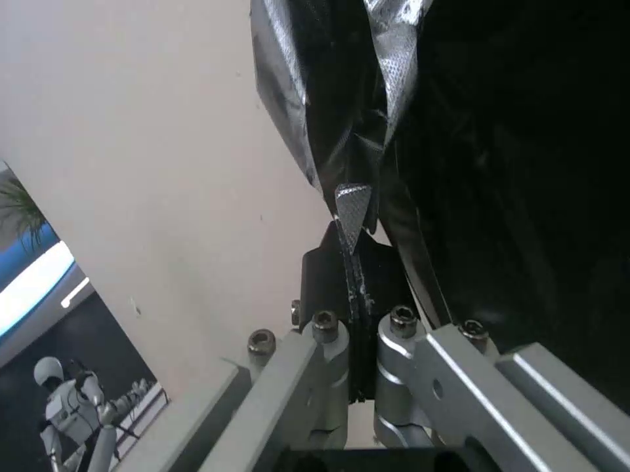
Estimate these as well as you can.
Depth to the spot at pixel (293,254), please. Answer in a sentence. The distance from the camera to the spot at pixel (293,254) is 20.9 inches.
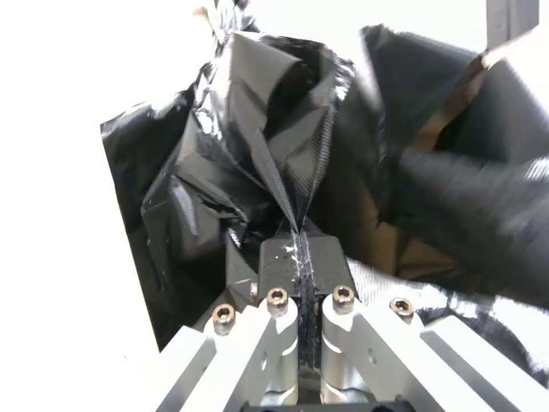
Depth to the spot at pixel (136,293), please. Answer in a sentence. The distance from the camera to the spot at pixel (136,293) is 11.1 inches.
